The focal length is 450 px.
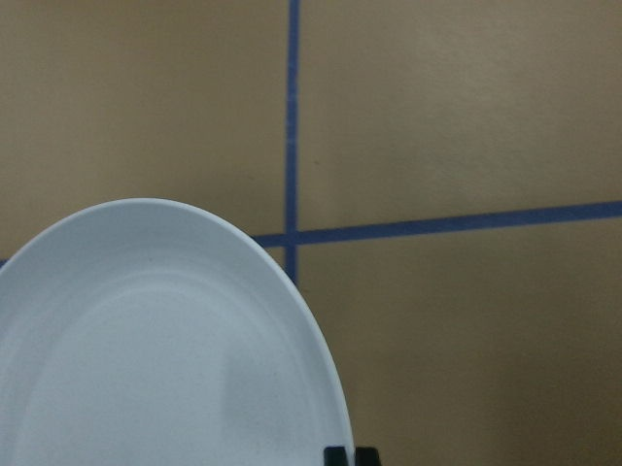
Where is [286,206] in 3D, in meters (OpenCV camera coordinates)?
(-0.019, -0.019, 0.333)

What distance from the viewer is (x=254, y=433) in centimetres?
18.9

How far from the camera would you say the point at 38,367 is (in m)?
0.226

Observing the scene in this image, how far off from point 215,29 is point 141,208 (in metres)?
0.265

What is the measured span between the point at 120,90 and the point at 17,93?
0.136 meters

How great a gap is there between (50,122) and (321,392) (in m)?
0.405

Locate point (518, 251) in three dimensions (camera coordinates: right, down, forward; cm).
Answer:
(12.7, 1.3, 27.6)

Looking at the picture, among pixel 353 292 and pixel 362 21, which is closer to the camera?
pixel 353 292

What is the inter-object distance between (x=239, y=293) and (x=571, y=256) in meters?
0.199

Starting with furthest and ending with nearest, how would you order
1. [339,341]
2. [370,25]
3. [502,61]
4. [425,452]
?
[370,25] > [502,61] > [339,341] > [425,452]

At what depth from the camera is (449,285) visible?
0.282 m

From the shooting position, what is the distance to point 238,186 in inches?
13.81

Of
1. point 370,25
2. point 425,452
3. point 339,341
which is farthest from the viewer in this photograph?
point 370,25

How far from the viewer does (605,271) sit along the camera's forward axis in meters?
0.259

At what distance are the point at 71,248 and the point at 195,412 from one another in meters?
0.097

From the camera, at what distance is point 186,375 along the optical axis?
0.203 meters

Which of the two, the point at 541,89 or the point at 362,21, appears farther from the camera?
the point at 362,21

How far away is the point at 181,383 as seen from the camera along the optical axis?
20.3 cm

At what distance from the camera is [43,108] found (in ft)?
1.459

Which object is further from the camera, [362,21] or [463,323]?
[362,21]

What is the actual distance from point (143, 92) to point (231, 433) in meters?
0.326

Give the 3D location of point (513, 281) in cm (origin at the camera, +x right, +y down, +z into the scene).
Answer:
(12.2, 3.0, 27.2)

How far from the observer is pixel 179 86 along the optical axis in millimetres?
397
